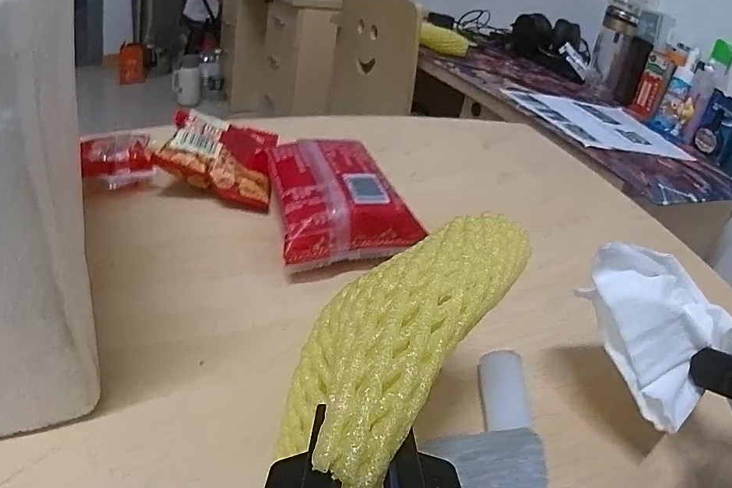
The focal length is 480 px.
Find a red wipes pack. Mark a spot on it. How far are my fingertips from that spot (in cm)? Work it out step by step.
Where the fingertips would meet: pixel (358, 420), depth ≈ 13.1 cm
Red wipes pack: pixel (340, 208), depth ≈ 25.6 cm
Forward = object depth − fingertip depth = 25.6 − 13.1 = 12.5 cm
Right of the fingertips ≈ -1.0 cm
Down from the fingertips ≈ -8.2 cm
Straight-line distance = √(forward² + right² + down²) = √(12.5² + (-1.0)² + (-8.2)²) = 15.0 cm
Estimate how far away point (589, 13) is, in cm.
100.4
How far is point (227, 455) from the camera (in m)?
0.17
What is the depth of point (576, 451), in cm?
20.0
